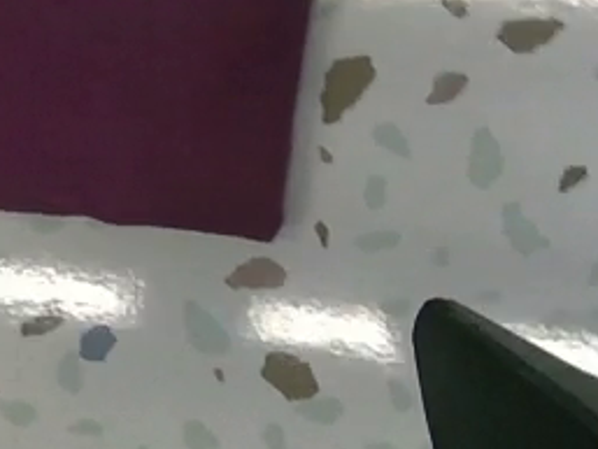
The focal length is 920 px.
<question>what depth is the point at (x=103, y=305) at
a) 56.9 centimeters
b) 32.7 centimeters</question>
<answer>b) 32.7 centimeters</answer>
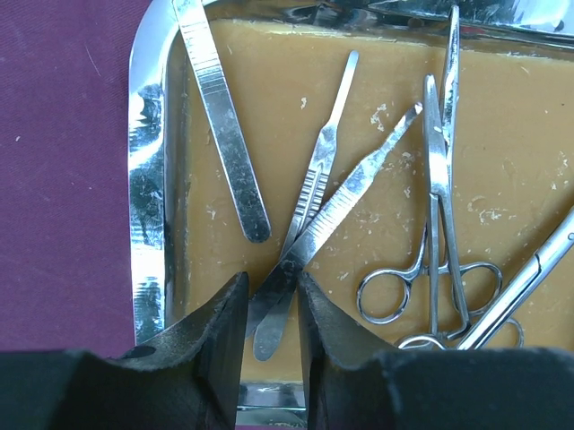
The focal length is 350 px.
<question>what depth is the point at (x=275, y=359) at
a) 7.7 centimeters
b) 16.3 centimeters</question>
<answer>b) 16.3 centimeters</answer>
